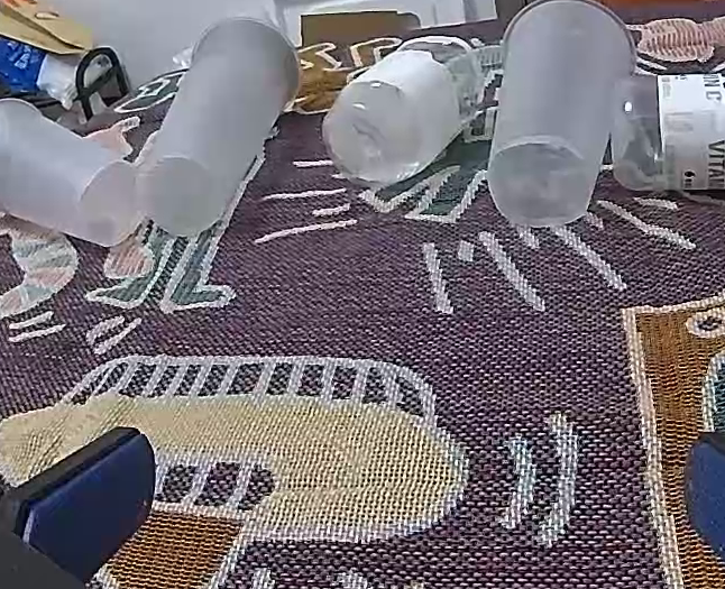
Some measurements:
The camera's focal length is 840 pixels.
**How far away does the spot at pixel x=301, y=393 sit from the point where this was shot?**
357 millimetres

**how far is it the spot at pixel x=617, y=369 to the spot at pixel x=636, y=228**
109 millimetres

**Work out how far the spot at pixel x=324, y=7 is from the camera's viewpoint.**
1912 millimetres

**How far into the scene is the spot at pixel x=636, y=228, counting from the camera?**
403 millimetres

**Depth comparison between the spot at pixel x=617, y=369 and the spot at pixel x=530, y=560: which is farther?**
The spot at pixel x=617, y=369

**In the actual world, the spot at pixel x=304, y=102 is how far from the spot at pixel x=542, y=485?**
433 millimetres

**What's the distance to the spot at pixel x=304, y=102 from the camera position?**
644 millimetres

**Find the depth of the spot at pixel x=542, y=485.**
286 millimetres

